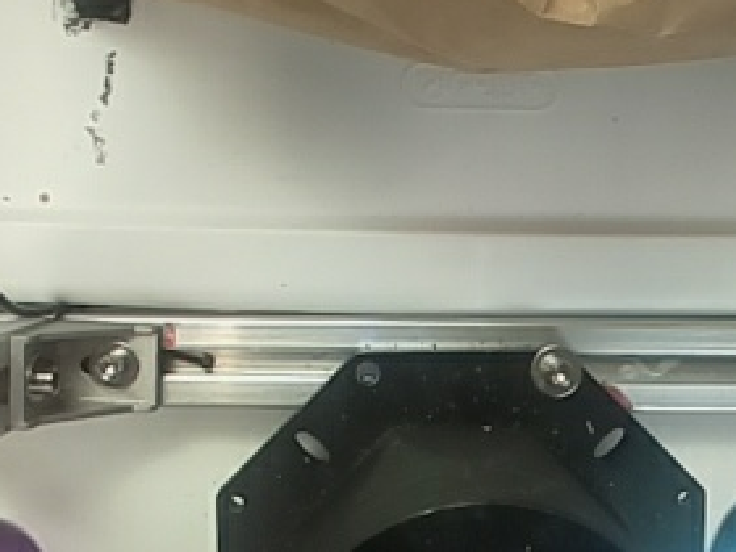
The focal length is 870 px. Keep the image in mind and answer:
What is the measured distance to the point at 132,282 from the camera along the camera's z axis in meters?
0.281

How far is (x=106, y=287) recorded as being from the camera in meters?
0.281

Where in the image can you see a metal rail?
(608, 371)

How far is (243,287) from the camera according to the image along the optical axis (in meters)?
0.281

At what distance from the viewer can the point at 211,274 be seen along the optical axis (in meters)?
0.281
